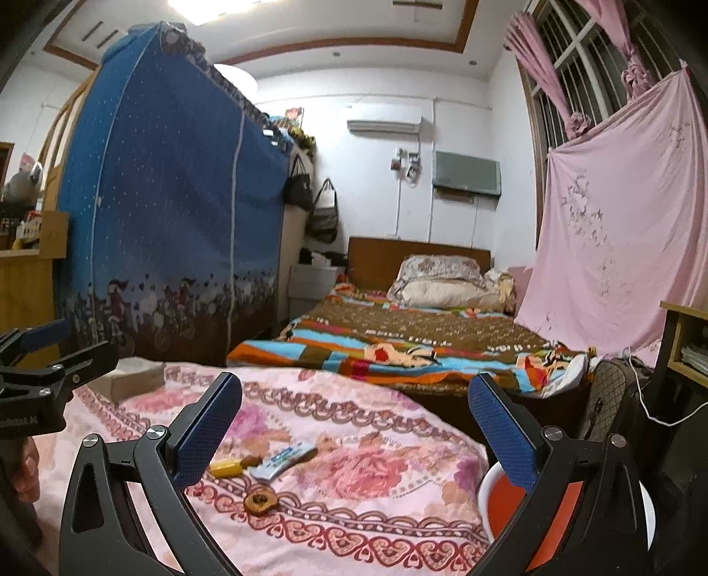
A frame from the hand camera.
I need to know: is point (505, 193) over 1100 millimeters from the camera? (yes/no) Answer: Yes
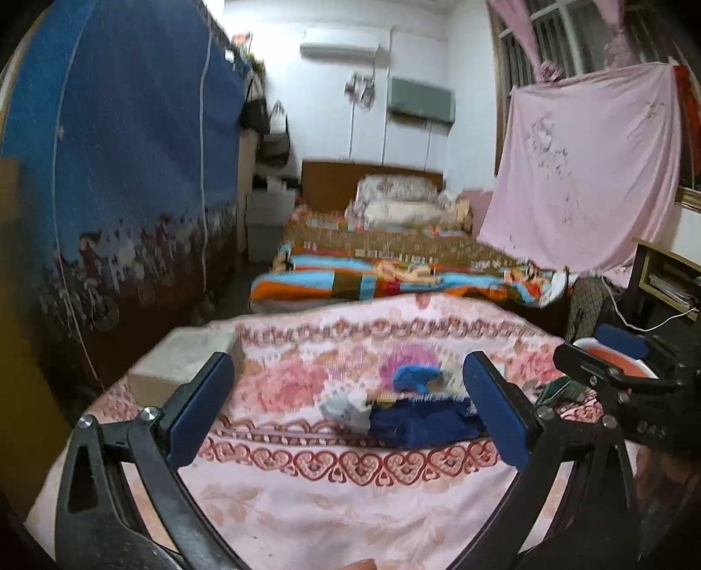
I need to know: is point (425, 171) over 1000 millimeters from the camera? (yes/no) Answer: Yes
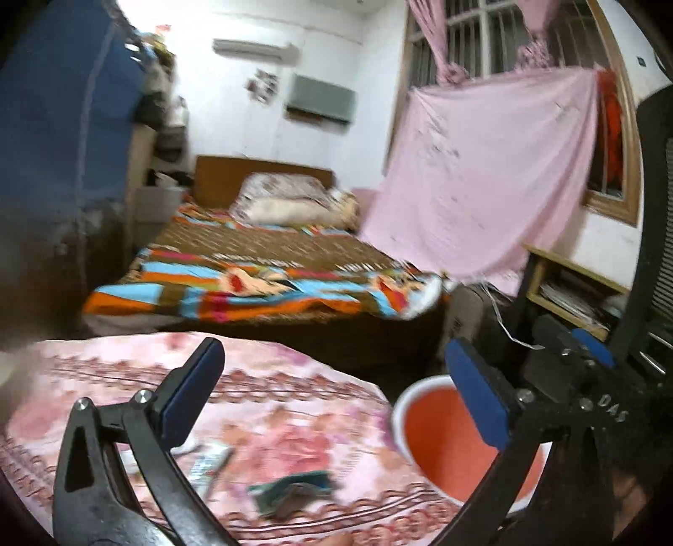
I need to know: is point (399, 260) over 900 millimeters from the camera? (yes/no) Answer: Yes
